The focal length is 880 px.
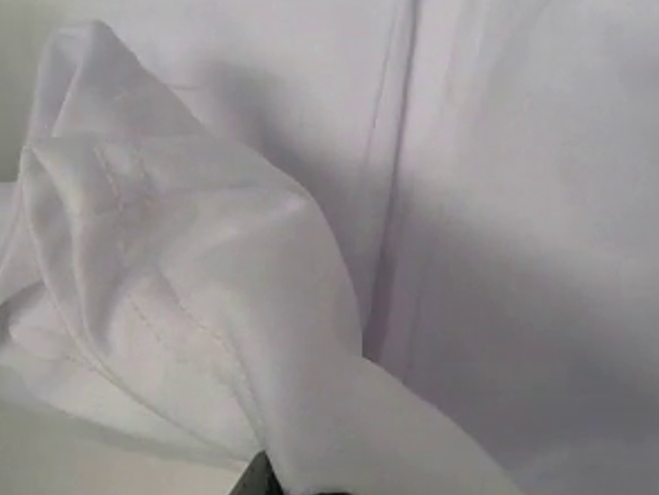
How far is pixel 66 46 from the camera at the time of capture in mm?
196

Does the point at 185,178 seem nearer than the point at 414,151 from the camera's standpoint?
Yes

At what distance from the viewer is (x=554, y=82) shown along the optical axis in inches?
9.26

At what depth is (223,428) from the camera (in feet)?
0.498

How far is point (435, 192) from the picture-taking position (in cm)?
25.6

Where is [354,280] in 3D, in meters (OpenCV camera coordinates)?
(0.008, 0.011, 0.274)

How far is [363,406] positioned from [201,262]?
42mm

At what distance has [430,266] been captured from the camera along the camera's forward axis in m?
0.261

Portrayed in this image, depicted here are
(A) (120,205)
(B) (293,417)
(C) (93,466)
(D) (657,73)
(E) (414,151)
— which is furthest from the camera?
(C) (93,466)

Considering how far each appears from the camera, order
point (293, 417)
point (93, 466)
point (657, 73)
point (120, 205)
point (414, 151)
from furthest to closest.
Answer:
point (93, 466)
point (414, 151)
point (657, 73)
point (120, 205)
point (293, 417)

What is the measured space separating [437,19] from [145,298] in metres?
0.127

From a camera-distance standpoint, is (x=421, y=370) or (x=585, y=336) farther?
(x=421, y=370)

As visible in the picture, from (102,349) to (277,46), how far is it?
13.7cm

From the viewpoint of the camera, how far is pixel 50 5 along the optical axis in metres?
0.315

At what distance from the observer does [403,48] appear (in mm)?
254

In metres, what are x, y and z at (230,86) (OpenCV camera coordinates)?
(-0.031, -0.049, 0.285)

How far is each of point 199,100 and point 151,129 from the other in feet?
0.311

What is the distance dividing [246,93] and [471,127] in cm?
7.4

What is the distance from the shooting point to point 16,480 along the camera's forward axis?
1.228 feet

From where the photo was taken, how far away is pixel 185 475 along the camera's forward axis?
0.325 m

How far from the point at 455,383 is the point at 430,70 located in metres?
0.090

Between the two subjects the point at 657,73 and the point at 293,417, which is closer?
the point at 293,417

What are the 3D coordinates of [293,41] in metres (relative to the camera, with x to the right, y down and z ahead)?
(-0.011, -0.060, 0.271)
